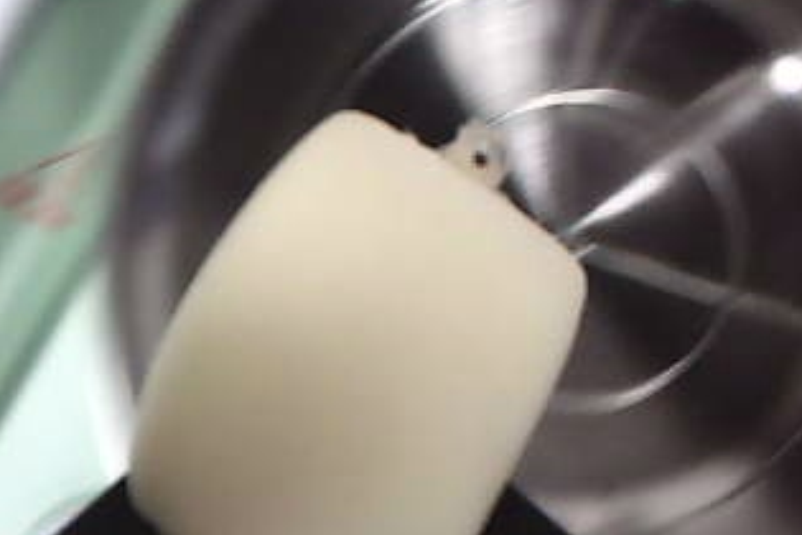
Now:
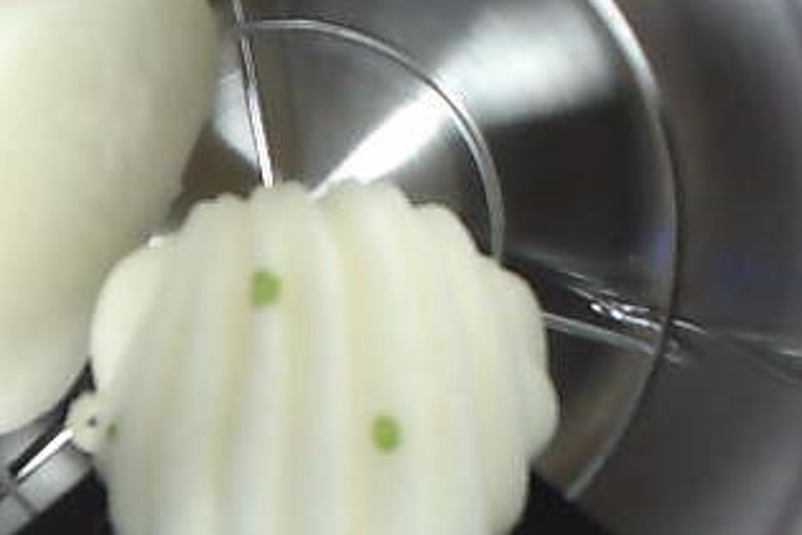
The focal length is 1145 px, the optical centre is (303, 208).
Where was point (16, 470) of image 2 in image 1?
hidden
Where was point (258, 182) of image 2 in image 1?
[536, 207]
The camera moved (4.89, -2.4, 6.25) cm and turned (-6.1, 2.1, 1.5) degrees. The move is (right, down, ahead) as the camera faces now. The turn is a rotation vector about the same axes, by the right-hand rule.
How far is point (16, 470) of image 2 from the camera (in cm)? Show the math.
Same point in image 1: hidden, so can't triangulate
Estimated depth ≈ 15.3 cm
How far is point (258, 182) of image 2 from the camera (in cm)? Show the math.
Same point in image 1: (536, 207)
Lens distortion: small
With the camera's turn undone = (536, 207) rotated by (6.1, -2.1, -1.5) degrees = (492, 79)
Parallax in x = 492 - 258 = 234 px
Pixels from centre = 492 - 303 = 189 px
Depth = (focal length * move right - pixels from centre * move ahead) / parallax = (1145 * 4.89 - 189 * 6.25) / 234 = (5599.05 - 1181.25) / 234 = 4417.8 / 234 = 18.9 cm
